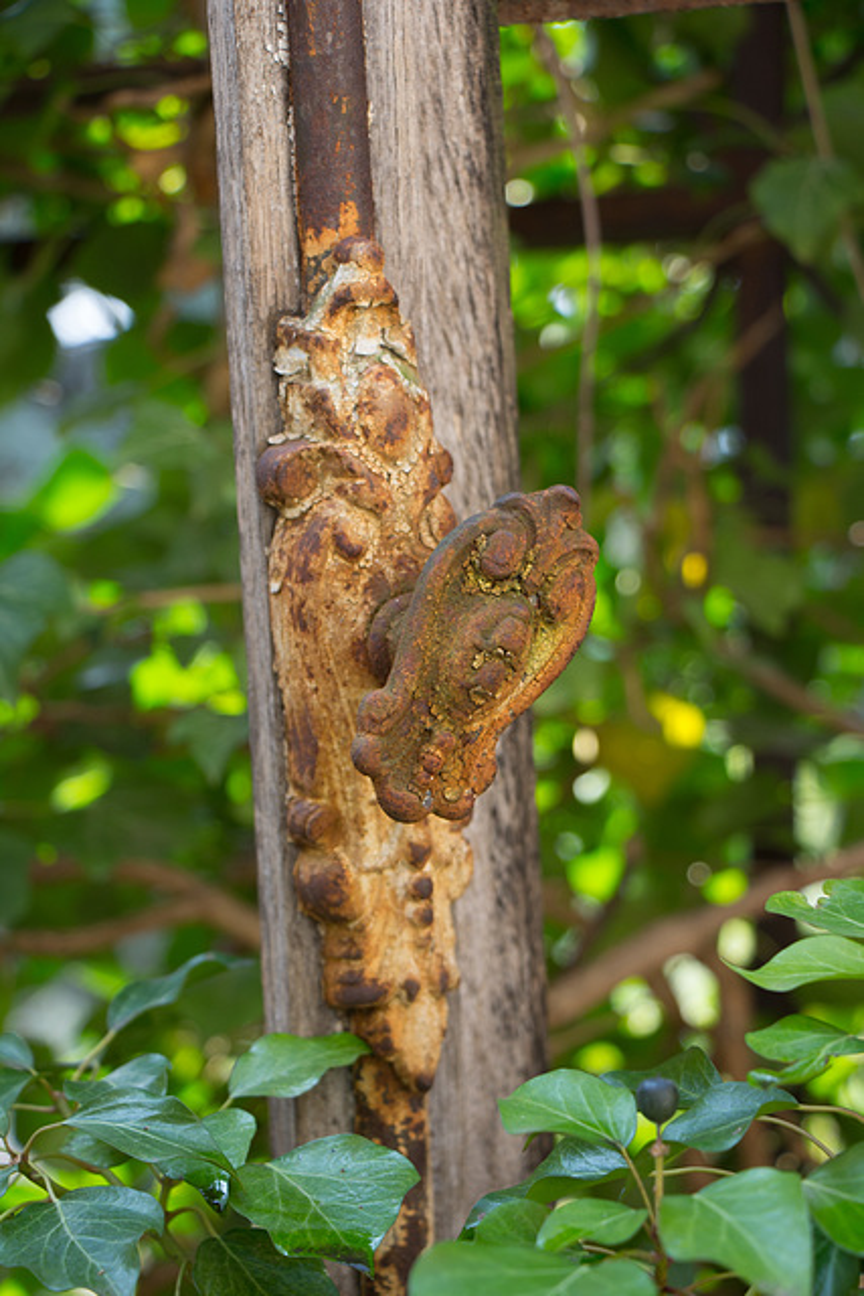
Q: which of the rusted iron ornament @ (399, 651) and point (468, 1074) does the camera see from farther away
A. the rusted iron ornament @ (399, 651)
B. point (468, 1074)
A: B. point (468, 1074)
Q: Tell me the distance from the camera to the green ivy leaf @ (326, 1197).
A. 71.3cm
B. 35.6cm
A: B. 35.6cm
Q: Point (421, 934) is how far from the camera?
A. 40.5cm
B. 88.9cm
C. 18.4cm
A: A. 40.5cm
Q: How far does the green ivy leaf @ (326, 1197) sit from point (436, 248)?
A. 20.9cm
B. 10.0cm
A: A. 20.9cm
